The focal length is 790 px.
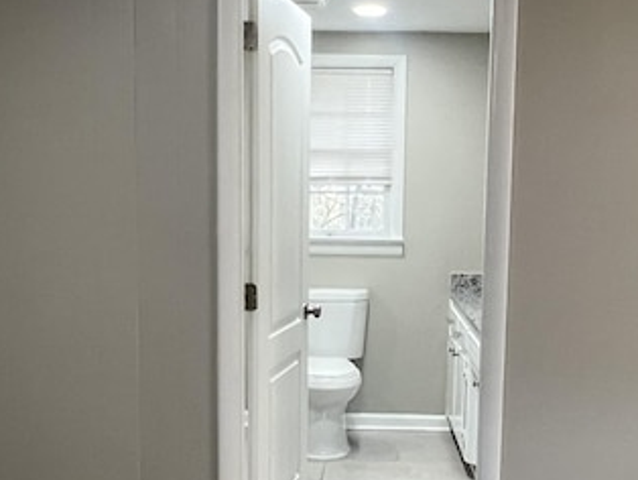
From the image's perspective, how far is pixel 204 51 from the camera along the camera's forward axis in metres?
2.41

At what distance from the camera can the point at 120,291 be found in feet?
8.07

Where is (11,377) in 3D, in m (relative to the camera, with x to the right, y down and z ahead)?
(-0.96, 0.43, 2.49)

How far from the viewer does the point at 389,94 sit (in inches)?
176

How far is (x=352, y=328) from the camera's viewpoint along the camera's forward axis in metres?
4.37

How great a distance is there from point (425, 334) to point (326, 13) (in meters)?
1.83

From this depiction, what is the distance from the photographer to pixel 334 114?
4513 mm

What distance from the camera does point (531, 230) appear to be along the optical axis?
234 cm

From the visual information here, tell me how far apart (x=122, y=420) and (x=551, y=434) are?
1.34 meters

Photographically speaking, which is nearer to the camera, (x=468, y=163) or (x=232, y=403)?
(x=232, y=403)

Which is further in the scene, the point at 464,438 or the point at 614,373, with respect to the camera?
the point at 464,438

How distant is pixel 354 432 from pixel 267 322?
2.05 meters

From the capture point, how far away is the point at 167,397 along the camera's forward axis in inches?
96.9

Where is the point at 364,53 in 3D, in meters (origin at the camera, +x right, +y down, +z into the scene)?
(0.26, -1.02, 4.45)

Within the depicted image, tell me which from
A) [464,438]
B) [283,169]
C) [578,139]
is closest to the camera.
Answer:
[578,139]

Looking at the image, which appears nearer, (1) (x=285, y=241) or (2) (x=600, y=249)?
(2) (x=600, y=249)

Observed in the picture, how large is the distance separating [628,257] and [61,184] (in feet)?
5.67

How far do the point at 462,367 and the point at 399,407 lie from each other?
0.73 metres

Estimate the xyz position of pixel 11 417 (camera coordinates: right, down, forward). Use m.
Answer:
(-0.96, 0.56, 2.49)

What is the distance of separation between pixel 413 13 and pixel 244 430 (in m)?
2.35

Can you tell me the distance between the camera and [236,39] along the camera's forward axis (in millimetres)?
2413

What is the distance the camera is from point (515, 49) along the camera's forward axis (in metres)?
2.32

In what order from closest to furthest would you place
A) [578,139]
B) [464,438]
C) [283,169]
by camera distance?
[578,139] < [283,169] < [464,438]
